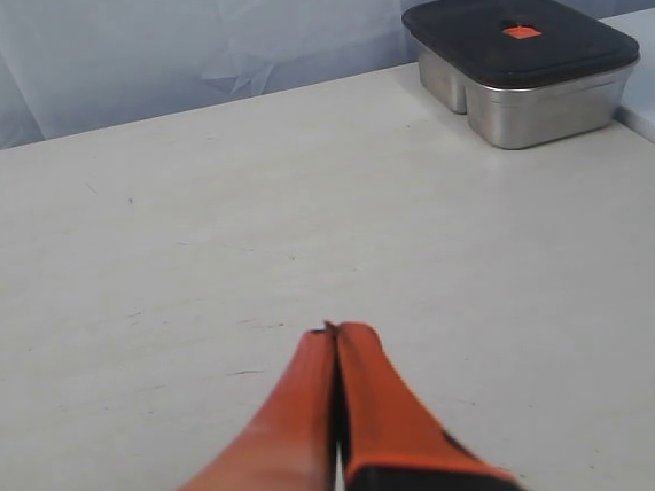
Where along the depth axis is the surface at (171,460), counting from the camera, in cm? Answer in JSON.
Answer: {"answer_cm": 30.0}
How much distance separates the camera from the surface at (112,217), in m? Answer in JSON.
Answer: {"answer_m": 0.488}
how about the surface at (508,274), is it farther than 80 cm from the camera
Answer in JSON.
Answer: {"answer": false}
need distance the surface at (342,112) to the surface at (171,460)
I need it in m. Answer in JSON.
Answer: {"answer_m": 0.396}
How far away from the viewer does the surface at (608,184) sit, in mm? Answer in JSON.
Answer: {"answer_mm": 431}
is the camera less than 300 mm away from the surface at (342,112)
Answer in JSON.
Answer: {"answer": false}
